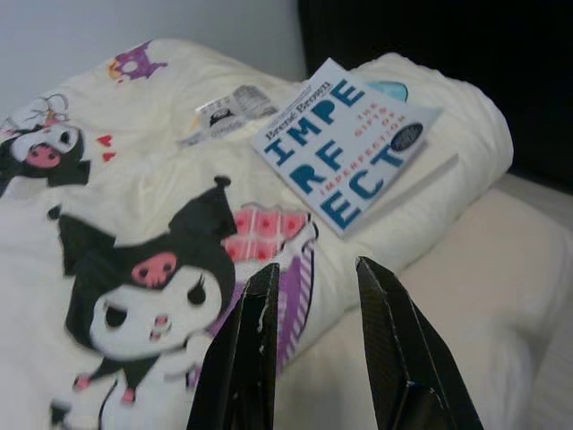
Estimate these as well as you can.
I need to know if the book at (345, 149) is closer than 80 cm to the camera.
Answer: Yes.
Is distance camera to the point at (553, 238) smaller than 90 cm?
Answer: Yes.
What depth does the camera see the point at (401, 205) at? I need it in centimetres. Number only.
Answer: 35
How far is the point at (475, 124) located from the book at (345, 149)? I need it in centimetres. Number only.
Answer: 14
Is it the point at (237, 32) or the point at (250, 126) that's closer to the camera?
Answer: point at (250, 126)
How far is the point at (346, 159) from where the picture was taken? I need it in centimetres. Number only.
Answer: 38
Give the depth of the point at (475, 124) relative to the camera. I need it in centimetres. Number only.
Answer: 39
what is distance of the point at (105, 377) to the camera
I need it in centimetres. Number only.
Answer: 27
